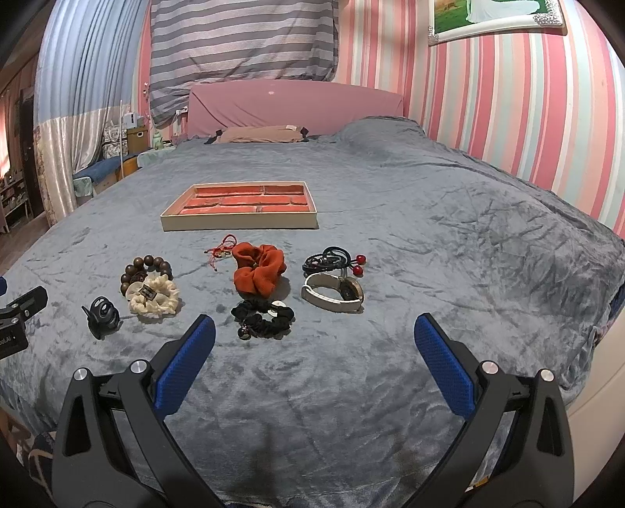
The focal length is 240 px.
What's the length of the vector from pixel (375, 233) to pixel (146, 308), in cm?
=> 43.0 centimetres
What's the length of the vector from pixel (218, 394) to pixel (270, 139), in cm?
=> 176.7 centimetres
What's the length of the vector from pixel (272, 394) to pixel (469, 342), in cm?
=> 25.2 centimetres
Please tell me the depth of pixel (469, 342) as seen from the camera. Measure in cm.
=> 25.3 centimetres
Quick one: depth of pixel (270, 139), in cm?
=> 165.7 centimetres
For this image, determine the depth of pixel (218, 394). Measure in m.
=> 0.184 metres
